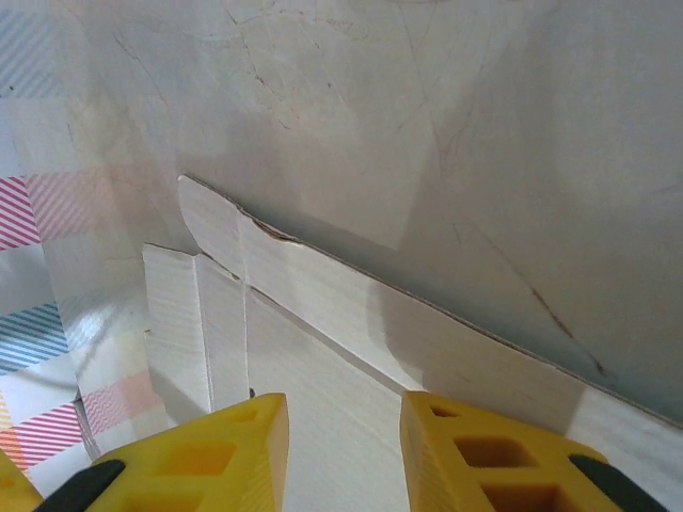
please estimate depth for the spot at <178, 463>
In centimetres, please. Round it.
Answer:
7 centimetres
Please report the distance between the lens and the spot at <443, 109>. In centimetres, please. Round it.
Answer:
8 centimetres
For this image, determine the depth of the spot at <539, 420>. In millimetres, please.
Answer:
79 millimetres
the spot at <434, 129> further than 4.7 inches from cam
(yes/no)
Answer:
no
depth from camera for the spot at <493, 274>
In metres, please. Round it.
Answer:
0.08 metres
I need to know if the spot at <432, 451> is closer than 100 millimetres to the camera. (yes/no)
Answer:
yes
